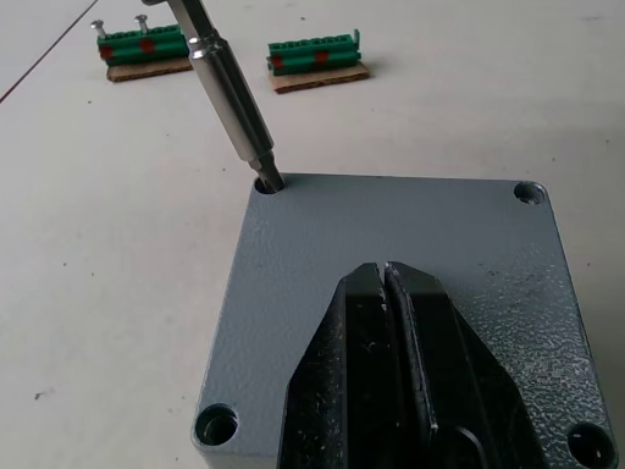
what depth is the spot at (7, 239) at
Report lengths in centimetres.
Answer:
20.0 centimetres
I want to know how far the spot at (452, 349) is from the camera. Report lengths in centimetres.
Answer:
6.8 centimetres
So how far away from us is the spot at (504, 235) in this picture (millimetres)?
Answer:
116 millimetres
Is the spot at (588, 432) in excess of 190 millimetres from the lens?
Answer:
No
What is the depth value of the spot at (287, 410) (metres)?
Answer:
0.063 metres
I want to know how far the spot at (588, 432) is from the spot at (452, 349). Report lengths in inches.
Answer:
1.6 inches
